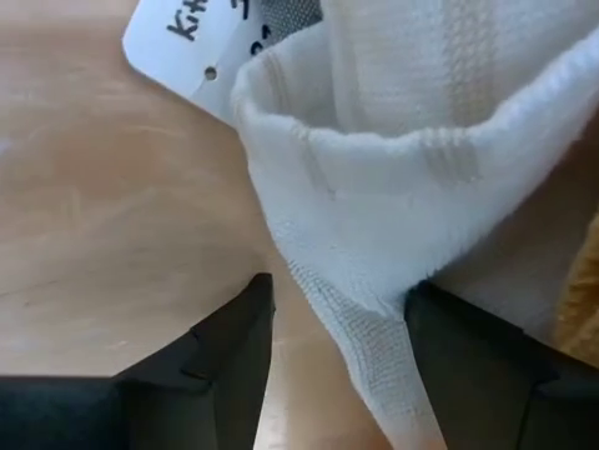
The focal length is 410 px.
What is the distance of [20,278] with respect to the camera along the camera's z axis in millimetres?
92

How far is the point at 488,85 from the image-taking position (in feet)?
0.249

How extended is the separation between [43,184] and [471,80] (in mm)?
93

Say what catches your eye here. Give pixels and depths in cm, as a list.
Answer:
- white paper tag (182, 30): 9.3 cm

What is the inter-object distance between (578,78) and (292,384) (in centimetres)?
11.2

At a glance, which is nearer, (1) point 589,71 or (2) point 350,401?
(1) point 589,71

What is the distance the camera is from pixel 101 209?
0.097m

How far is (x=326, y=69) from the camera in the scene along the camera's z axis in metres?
0.092

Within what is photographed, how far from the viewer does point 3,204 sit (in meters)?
0.088

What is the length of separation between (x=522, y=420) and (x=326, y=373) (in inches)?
3.36

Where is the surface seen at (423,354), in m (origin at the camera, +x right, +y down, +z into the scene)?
(0.028, 0.030, 0.092)

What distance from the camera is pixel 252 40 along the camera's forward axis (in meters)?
0.098

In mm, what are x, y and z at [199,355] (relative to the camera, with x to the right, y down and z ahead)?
(-16, 21, 64)

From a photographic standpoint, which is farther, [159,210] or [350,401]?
[350,401]

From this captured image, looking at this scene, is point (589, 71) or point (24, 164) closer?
point (589, 71)

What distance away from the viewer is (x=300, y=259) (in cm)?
10.5

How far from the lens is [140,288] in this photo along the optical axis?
10.5cm

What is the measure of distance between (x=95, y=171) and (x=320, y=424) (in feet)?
0.365
